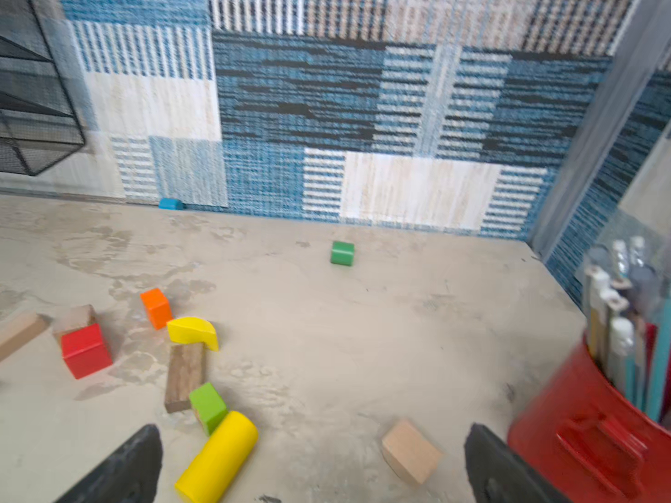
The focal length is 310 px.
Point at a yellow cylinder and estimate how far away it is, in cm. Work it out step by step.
Pixel: (202, 485)
Edge pixels: (202, 450), (235, 474)
Size in pixels = √((235 - 202)² + (474 - 450)²) = 41 px
Actual size ≈ 2.9 cm
Distance from the camera = focal length × actual size / size in pixels = 310 × 2.9 / 41 = 21.9 cm
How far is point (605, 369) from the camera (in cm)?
17.3
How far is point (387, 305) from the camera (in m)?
0.381
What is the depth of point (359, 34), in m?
0.426
